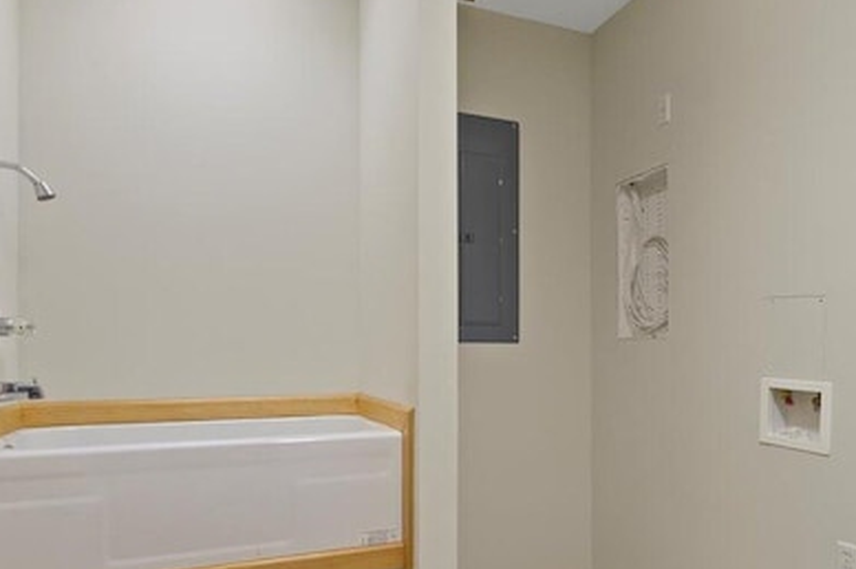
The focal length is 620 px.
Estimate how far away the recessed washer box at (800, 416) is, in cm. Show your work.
Opposite edges: (795, 379), (795, 450)
Physical size ≈ 21.7 cm
Size in pixels = 450 − 379 = 71 px
Distance = focal length × physical size ÷ size in pixels = 620 × 21.7 ÷ 71 = 189.5 cm
